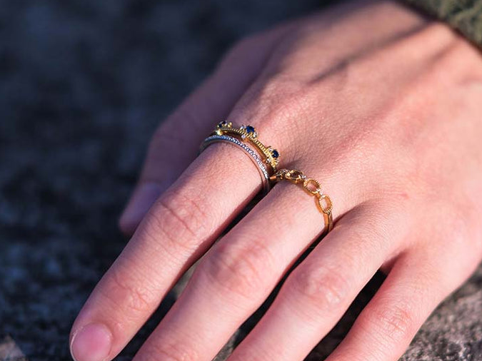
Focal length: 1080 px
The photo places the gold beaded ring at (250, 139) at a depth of 284 millimeters.
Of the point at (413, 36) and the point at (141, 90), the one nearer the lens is the point at (413, 36).
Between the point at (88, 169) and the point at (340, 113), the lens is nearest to the point at (340, 113).
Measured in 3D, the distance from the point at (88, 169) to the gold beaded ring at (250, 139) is 82 millimeters.
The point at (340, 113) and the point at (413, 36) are 41 millimeters apart.
